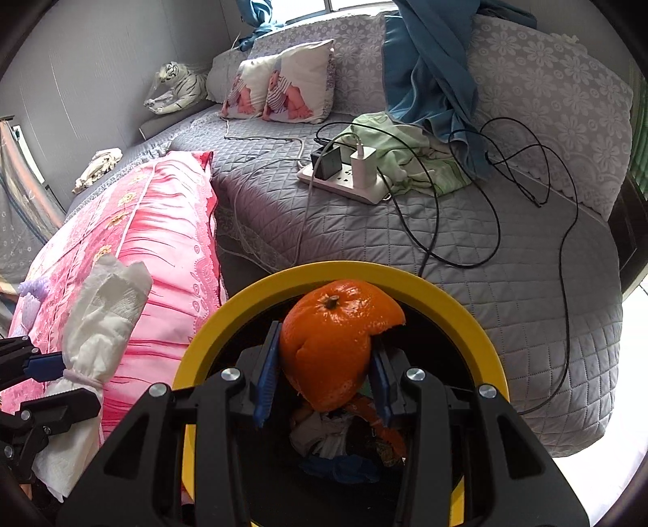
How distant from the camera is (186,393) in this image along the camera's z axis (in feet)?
0.228

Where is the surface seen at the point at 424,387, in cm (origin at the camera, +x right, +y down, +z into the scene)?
(3.3, 4.0, 6.9)

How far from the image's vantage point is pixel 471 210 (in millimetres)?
407

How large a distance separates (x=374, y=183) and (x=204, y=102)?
85.27 inches

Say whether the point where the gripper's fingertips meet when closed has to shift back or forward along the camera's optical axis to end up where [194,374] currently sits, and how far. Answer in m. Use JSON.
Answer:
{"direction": "forward", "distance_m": 0.052}

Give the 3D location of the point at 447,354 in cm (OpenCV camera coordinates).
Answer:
(10.8, 7.9, 18.9)

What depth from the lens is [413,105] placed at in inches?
18.97

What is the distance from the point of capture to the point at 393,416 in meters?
0.064

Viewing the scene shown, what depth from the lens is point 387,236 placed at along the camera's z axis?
378mm

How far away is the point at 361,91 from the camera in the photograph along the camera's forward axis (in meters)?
0.782

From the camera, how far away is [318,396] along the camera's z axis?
0.292 feet

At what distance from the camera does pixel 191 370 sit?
7.22 inches

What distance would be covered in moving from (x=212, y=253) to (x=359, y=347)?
40.5 cm

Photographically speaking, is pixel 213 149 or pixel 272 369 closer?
pixel 272 369

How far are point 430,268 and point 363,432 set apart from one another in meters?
0.259

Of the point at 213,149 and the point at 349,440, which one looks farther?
the point at 213,149

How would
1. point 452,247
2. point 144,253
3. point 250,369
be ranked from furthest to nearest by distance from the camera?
1. point 452,247
2. point 144,253
3. point 250,369

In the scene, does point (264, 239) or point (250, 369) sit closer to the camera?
point (250, 369)

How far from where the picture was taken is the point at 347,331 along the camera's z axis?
91mm

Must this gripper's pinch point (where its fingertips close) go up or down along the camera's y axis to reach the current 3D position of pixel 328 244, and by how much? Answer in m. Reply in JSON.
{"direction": "up", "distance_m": 0.068}

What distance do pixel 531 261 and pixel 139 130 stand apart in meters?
2.583

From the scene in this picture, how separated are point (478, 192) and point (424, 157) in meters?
0.141

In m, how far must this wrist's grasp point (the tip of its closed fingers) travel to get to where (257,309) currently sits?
0.115

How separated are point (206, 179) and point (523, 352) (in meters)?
0.725

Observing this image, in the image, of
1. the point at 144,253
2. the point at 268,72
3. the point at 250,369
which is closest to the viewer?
the point at 250,369

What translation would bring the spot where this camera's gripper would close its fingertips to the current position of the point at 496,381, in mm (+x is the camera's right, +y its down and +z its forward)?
(128, 51, 9)

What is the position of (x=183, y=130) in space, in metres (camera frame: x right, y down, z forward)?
(-0.921, -0.870, 1.271)
